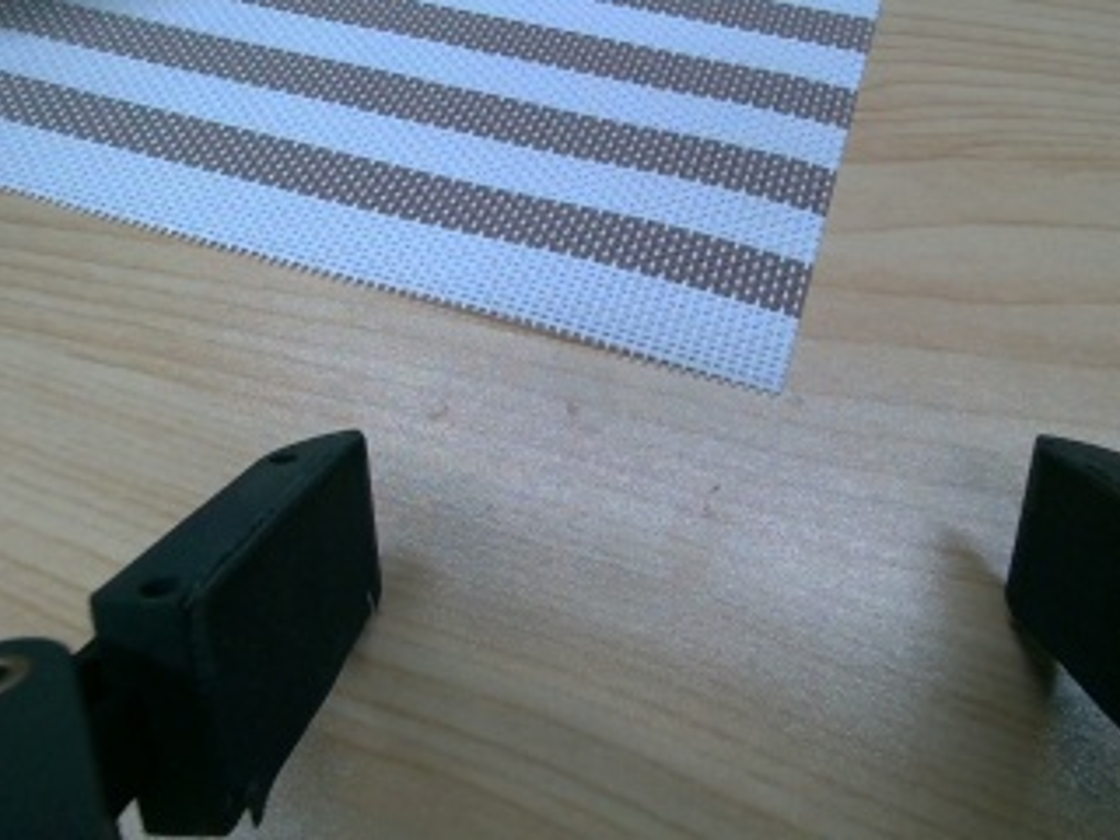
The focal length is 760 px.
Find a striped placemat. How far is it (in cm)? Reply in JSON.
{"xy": [540, 162], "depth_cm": 13.8}
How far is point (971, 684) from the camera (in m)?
0.10
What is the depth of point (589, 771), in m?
0.09
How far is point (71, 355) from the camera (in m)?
0.12
